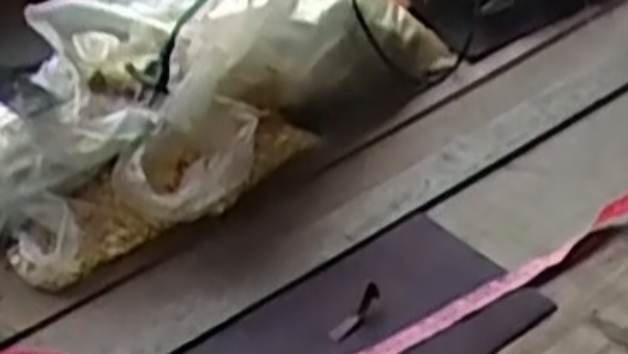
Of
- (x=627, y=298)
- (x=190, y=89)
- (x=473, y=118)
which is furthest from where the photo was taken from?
(x=473, y=118)

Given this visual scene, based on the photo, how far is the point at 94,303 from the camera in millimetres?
912

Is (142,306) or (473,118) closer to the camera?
(142,306)

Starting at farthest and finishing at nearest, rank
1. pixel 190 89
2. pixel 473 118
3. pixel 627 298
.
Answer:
pixel 473 118, pixel 190 89, pixel 627 298

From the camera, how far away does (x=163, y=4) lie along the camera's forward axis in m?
1.026

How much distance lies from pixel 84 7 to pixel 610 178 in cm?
49.3

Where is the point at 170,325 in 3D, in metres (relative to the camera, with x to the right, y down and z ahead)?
(-0.110, 0.115, 0.862)

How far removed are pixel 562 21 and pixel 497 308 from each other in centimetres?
46.0

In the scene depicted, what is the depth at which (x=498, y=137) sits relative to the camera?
97.9cm

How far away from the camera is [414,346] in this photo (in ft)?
2.658

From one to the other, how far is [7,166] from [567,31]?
571mm

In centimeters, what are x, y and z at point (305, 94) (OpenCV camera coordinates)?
(-0.7, -7.7, 106.7)

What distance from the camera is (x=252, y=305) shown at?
0.859 metres

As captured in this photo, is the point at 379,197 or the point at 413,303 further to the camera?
the point at 379,197

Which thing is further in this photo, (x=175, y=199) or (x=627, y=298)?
(x=175, y=199)

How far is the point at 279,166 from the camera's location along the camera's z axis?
99.1 centimetres

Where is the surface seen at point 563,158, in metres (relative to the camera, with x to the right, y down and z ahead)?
(0.217, -0.017, 0.949)

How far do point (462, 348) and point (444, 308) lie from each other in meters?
0.045

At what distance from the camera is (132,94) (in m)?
0.977

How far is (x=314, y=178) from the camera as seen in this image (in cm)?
98.5

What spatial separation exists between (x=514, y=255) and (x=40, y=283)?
38.6 centimetres

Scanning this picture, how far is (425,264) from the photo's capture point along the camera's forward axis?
2.873ft

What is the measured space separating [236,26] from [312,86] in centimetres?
15.4
